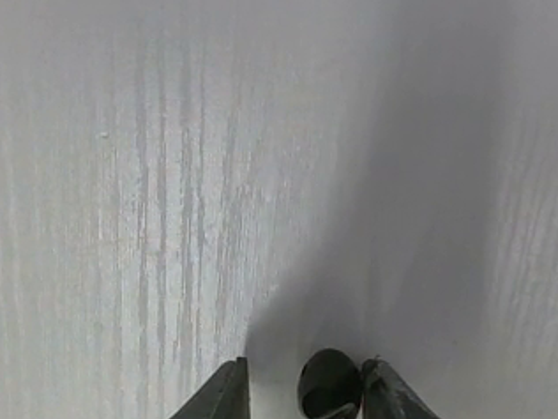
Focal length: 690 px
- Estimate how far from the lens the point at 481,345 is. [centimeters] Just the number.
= 14.2
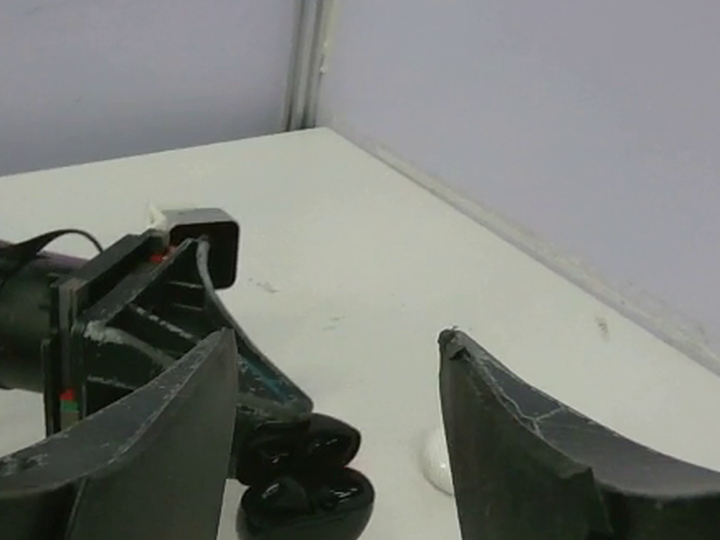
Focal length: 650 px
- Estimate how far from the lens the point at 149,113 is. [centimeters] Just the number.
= 73.0
